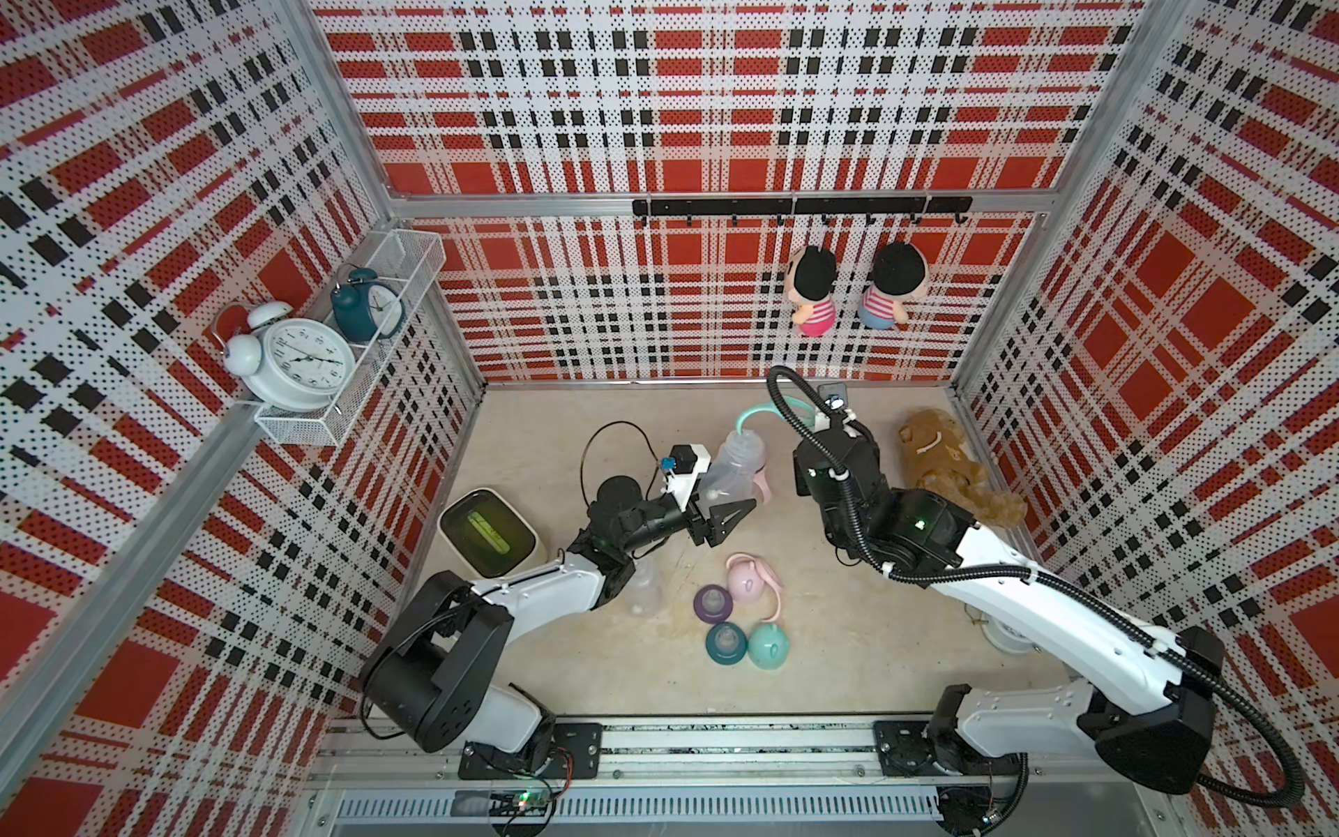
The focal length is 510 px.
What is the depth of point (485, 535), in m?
0.921
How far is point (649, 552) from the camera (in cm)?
75.5
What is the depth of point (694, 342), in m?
1.220
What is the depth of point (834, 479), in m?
0.480
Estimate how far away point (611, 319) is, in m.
1.154
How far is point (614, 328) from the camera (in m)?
1.175
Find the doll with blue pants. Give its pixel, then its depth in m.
(899, 268), 0.939 m
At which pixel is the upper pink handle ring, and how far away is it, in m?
(770, 573), 0.920 m
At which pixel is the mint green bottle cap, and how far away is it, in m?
(767, 646), 0.810 m
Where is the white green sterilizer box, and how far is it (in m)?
(492, 539), 0.918 m
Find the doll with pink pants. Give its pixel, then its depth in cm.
(812, 270), 95.2 cm
